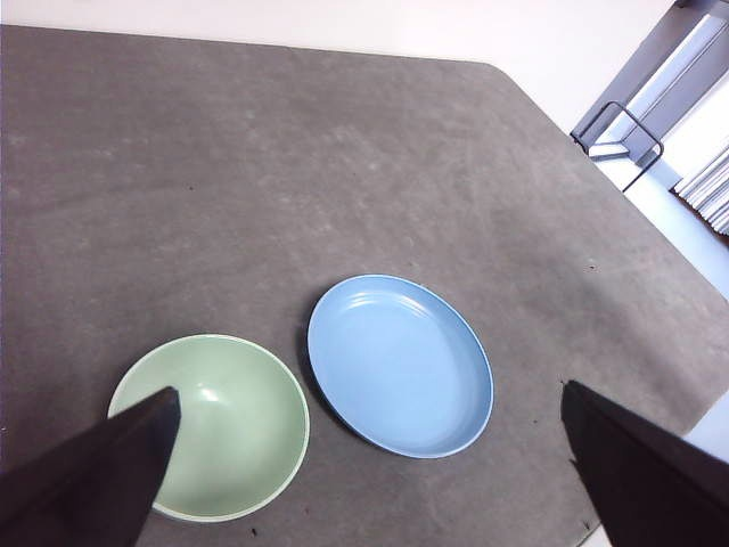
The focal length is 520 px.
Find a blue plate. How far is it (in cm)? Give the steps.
Position in the image: (401, 365)
Edges: (326, 292), (474, 440)
Span in the image = √((474 − 326)² + (440 − 292)²) = 209 px
Actual span ≈ 20.0 cm
Depth = focal length × actual span / span in the image = 520 × 20.0 / 209 = 49.8 cm
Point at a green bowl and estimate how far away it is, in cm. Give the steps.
Position in the image: (239, 450)
Edges: (175, 340), (256, 508)
Span in the image = √((256 − 175)² + (508 − 340)²) = 187 px
Actual span ≈ 13.4 cm
Depth = focal length × actual span / span in the image = 520 × 13.4 / 187 = 37.3 cm
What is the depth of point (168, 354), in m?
0.385
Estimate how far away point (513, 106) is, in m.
1.084
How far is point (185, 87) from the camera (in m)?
0.679
